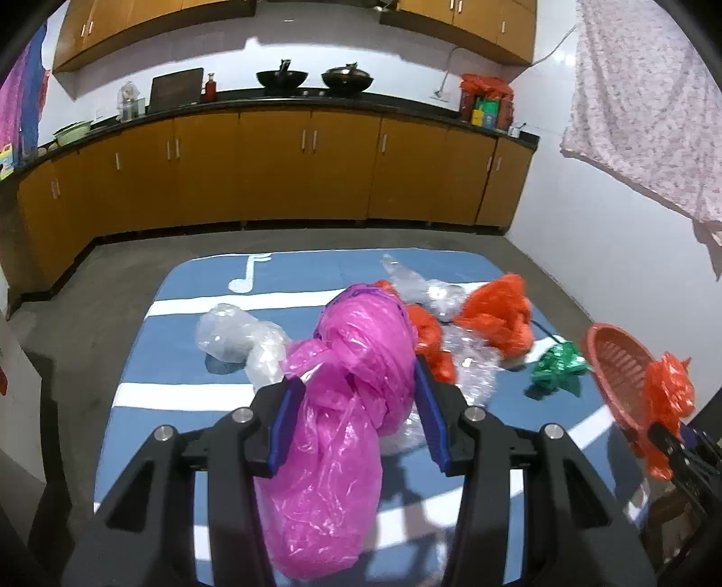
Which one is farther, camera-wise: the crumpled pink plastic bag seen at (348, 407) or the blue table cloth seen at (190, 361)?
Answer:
blue table cloth
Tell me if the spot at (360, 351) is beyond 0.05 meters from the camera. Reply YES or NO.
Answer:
YES.
